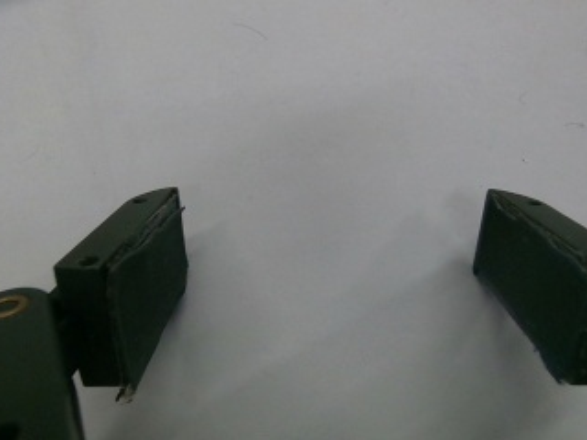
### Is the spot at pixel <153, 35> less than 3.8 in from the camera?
no

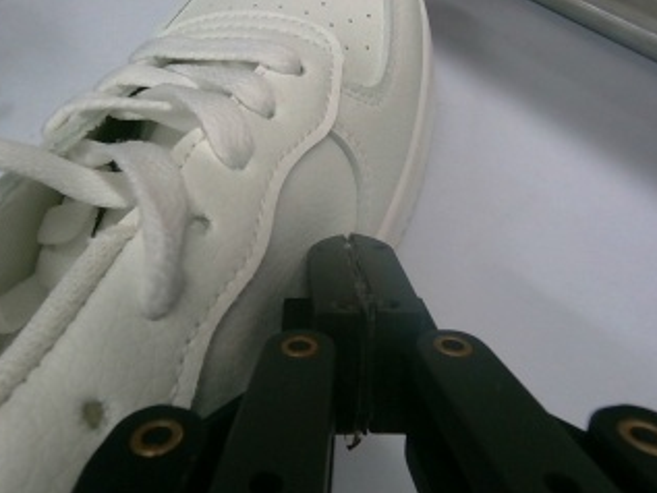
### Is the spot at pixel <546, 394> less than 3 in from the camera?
no

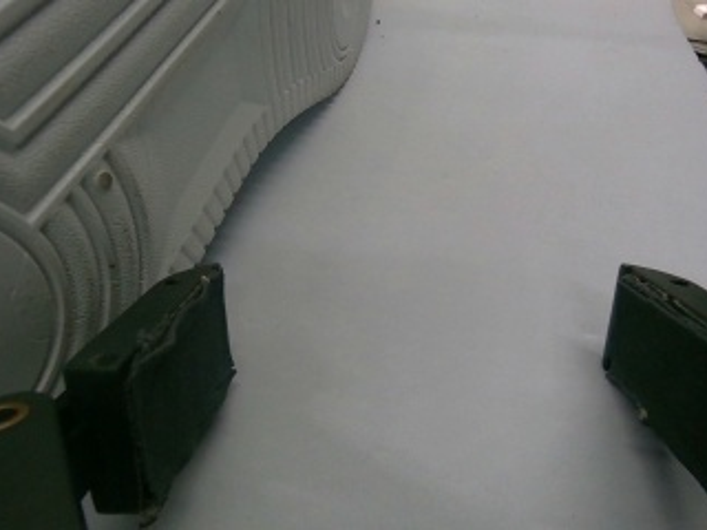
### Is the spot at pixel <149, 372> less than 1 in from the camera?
no

